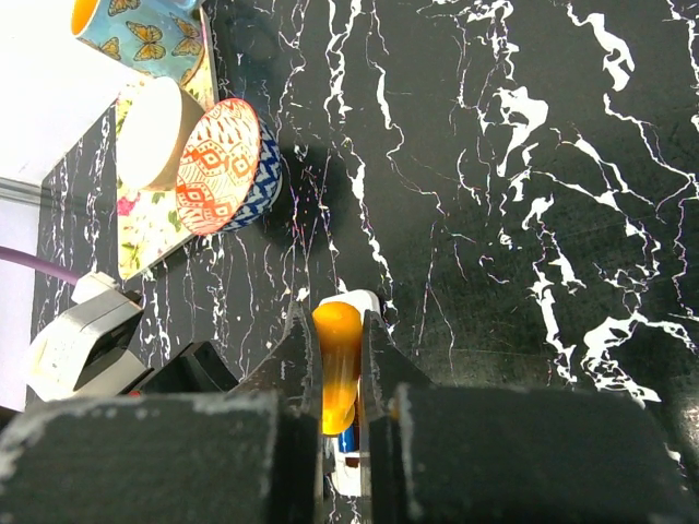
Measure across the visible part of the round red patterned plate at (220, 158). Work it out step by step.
Physical span ≈ 11.7 cm
Opposite edges: (196, 232), (240, 100)
Span in pixels = √((240 − 196)² + (232 − 100)²) = 139 px
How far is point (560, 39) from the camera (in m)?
0.251
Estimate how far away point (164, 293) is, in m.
0.482
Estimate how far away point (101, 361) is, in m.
0.238
